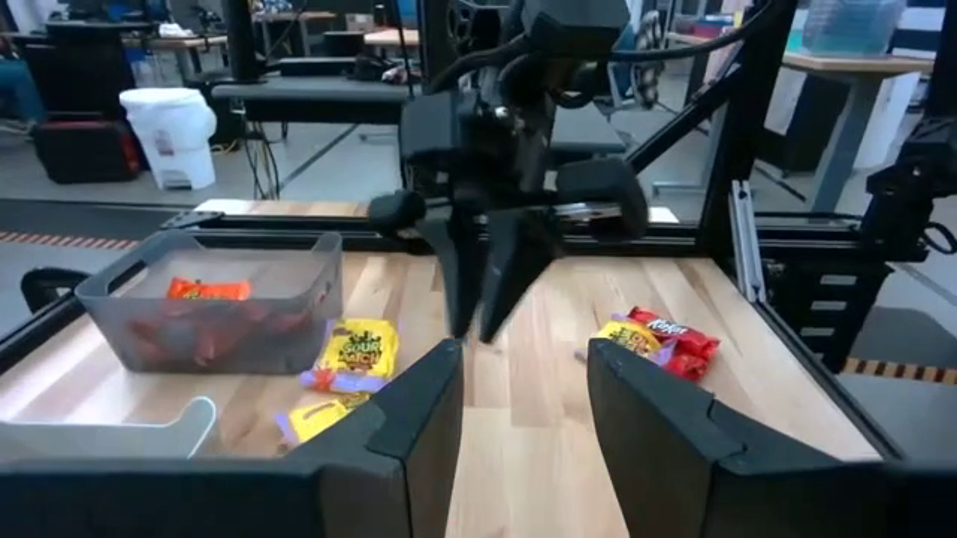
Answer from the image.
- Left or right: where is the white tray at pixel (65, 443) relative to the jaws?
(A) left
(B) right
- (A)
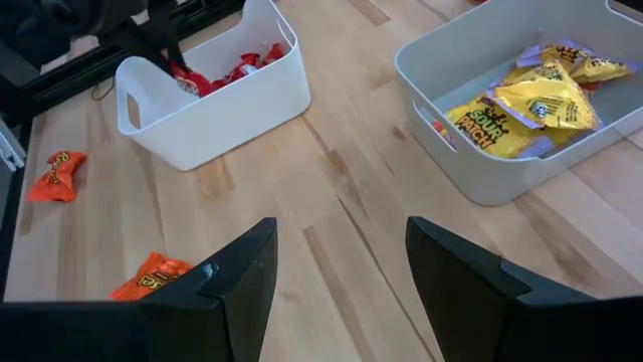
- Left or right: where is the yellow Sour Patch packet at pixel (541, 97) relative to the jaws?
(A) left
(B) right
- (B)
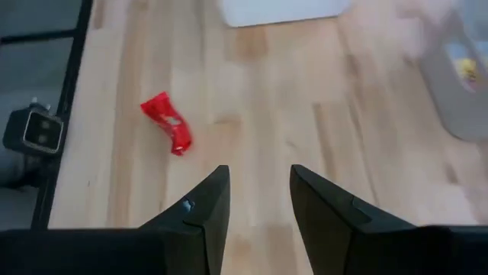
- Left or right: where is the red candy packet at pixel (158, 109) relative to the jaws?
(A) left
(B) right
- (A)
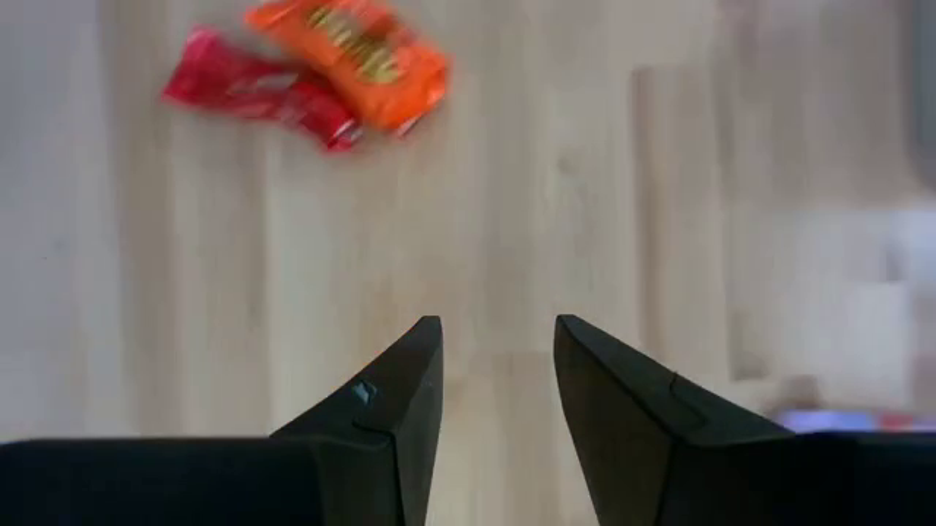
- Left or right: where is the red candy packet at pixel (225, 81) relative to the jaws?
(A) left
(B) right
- (A)
